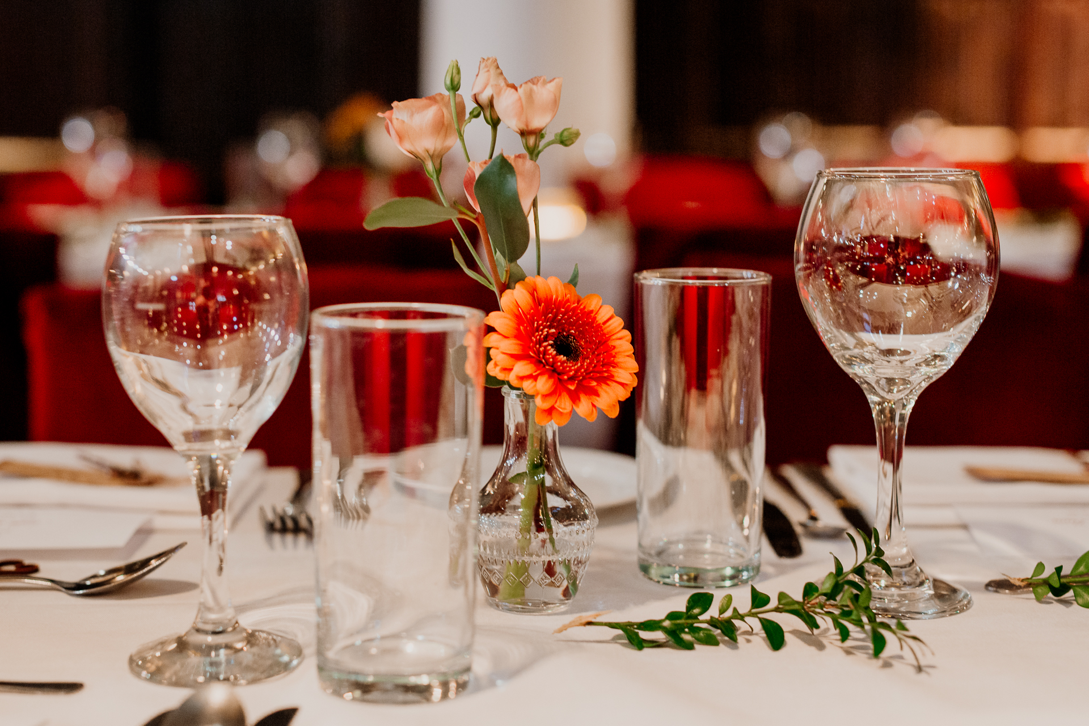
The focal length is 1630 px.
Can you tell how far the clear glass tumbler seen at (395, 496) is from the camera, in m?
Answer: 0.615 meters
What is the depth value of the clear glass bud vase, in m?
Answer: 0.719 meters
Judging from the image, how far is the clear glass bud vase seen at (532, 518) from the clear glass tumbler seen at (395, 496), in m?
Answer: 0.117 meters
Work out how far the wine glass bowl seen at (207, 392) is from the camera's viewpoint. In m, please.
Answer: 0.656 meters
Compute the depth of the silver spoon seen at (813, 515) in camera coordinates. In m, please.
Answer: 0.871 meters
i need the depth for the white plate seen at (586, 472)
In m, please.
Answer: 0.942 meters
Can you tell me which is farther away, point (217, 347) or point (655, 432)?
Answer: point (655, 432)
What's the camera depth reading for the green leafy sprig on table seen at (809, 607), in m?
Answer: 0.687 meters
